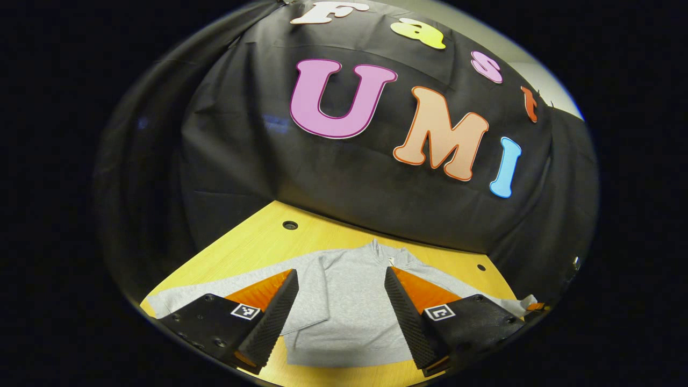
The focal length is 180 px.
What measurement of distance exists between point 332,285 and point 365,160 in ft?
1.32

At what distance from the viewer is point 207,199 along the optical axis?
19.87 inches

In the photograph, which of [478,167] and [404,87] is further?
[478,167]

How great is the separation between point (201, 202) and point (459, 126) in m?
0.98

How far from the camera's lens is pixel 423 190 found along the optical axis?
1.755 ft

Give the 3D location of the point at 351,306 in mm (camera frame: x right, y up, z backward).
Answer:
(14, -254, -290)

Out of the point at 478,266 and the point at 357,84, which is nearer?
the point at 357,84

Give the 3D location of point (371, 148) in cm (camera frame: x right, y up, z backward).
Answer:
(8.3, 16.8, -49.7)

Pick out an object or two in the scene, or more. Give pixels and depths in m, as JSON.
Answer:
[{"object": "garment", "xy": [344, 306], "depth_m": 0.285}]

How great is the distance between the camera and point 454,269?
47.9 cm

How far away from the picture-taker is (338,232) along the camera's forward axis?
0.56 meters

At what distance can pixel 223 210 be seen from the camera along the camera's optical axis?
0.55m

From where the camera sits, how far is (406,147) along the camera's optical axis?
0.48 m

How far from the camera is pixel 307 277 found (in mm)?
336

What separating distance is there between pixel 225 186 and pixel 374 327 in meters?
0.66

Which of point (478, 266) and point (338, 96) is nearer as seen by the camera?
point (338, 96)

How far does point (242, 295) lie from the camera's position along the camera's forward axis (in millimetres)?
83

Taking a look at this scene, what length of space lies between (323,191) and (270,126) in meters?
0.31
